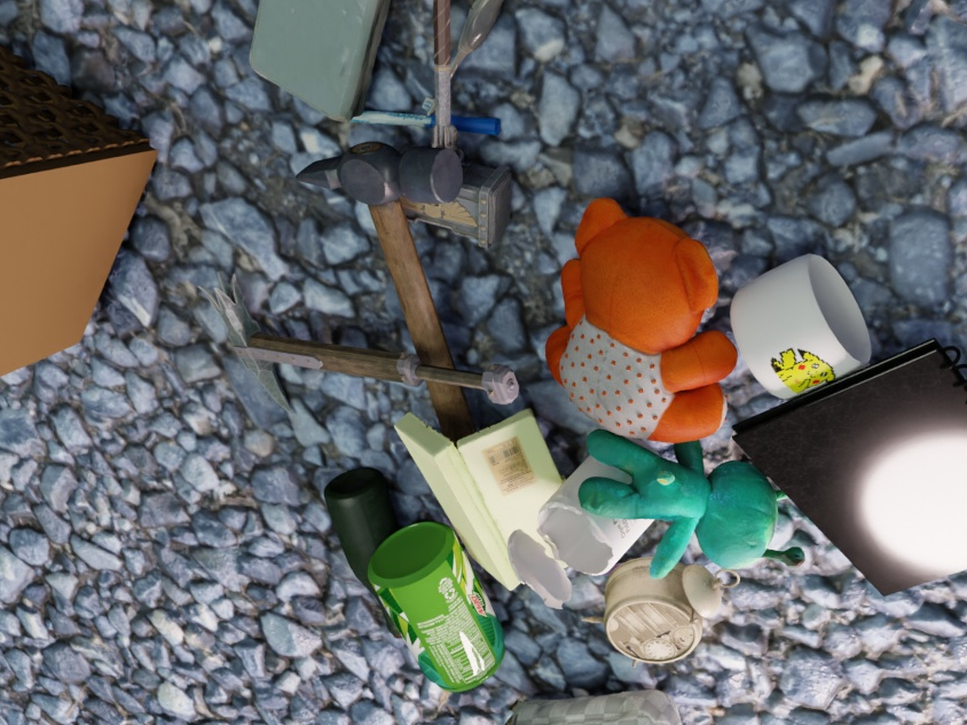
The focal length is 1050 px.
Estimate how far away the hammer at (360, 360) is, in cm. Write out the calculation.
Edges: (200, 289), (518, 395)
Actual size across the line of sight: about 27.4 cm
Size in the image = sqrt((518 - 200)^2 + (395 - 289)^2) = 335 px
Depth = focal length * actual size / size in the image = 1050 * 27.4 / 335 = 85.9 cm
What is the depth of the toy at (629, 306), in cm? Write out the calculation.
Edges: (615, 201), (615, 434)
Actual size across the line of sight: about 17.5 cm
Size in the image = 434 - 201 = 233 px
Depth = focal length * actual size / size in the image = 1050 * 17.5 / 233 = 78.9 cm
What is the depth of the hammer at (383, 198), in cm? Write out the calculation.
Edges: (322, 160), (475, 430)
Actual size across the line of sight: about 25.0 cm
Size in the image = sqrt((475 - 322)^2 + (430 - 160)^2) = 310 px
Depth = focal length * actual size / size in the image = 1050 * 25.0 / 310 = 84.7 cm
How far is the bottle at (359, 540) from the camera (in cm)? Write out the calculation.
Edges: (343, 472), (382, 608)
Actual size across the line of sight: about 13.3 cm
Size in the image = sqrt((382 - 343)^2 + (608 - 472)^2) = 141 px
Depth = focal length * actual size / size in the image = 1050 * 13.3 / 141 = 99.0 cm
